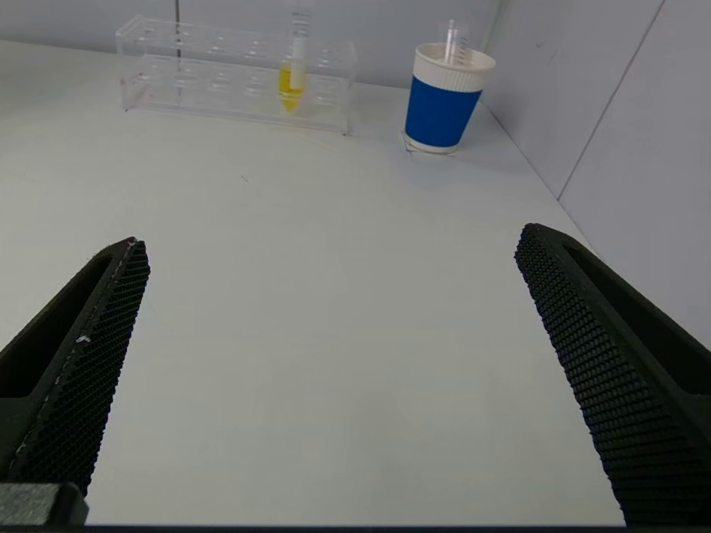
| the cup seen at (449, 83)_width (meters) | 0.063 |
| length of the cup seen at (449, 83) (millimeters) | 89 |
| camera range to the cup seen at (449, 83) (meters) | 0.455 |
